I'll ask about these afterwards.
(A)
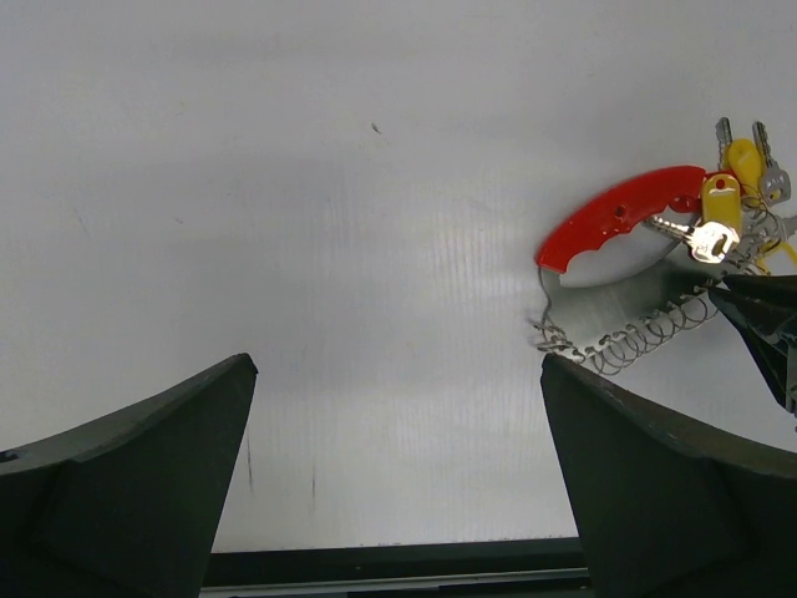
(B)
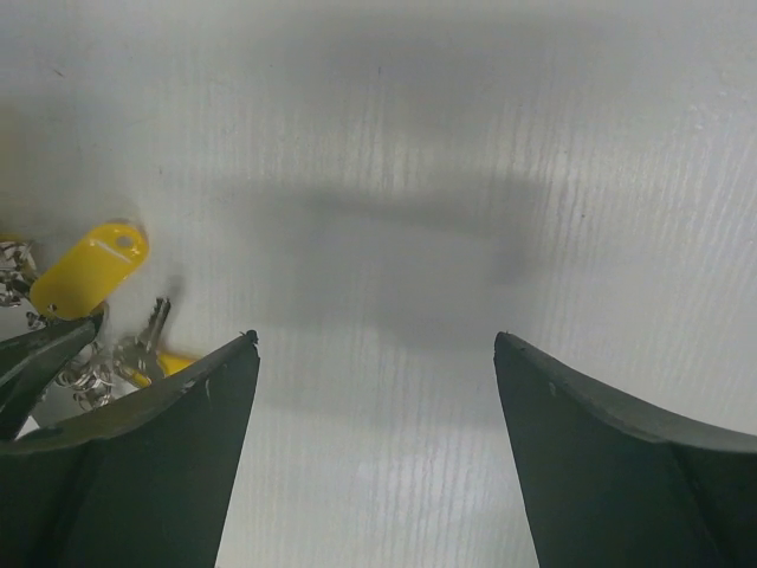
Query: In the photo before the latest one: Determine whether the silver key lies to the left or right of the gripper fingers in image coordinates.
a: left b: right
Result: b
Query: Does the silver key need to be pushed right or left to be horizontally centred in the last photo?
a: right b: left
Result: a
